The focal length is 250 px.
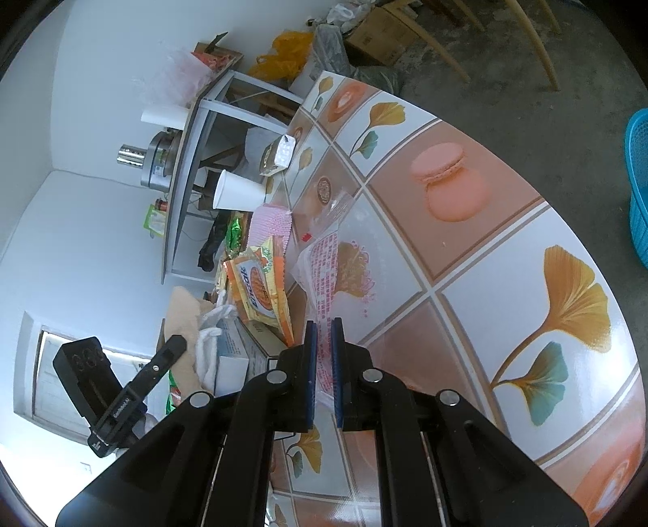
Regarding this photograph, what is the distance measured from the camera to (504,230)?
0.091 meters

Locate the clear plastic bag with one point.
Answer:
(331,260)

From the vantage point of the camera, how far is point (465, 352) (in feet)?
0.289

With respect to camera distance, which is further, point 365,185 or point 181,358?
point 181,358

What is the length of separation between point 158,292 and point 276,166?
2071 mm

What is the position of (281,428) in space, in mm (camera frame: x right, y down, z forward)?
(-13, 51, 67)

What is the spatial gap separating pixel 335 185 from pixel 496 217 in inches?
5.91

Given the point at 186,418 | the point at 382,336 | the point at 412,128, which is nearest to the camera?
the point at 186,418

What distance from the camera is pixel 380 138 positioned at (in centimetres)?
17.6

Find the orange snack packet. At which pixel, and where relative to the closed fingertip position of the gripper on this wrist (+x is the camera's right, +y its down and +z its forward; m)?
[259, 288], offset (-0.058, -0.017, 0.100)

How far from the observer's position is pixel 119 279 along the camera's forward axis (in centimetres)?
170.3

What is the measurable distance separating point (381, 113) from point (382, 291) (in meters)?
0.159

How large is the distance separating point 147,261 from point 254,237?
2221 millimetres

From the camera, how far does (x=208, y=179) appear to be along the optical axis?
1896mm

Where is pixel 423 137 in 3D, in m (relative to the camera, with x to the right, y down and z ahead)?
(0.071, -0.090, 0.145)

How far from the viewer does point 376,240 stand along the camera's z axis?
0.154 m

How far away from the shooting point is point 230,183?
1.278 feet

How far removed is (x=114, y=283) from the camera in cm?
166.0

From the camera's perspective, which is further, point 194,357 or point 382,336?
point 194,357
